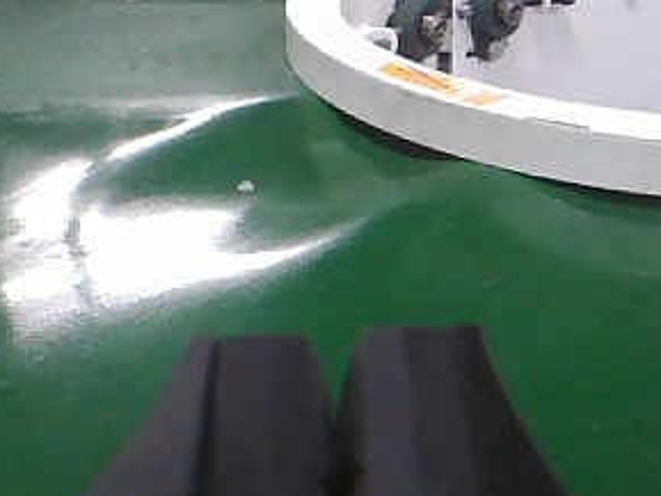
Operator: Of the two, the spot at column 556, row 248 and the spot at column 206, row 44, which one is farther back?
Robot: the spot at column 206, row 44
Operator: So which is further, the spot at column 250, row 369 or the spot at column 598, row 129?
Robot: the spot at column 598, row 129
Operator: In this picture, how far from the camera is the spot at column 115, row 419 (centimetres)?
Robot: 41.0 cm
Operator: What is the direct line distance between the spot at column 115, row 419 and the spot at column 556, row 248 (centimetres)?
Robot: 22.6 cm
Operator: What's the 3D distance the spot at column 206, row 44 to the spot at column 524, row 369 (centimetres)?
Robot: 46.1 cm
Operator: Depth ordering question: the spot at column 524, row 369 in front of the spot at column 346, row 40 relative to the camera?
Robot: yes
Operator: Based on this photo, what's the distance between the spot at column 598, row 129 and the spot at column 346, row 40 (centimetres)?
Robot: 20.0 cm
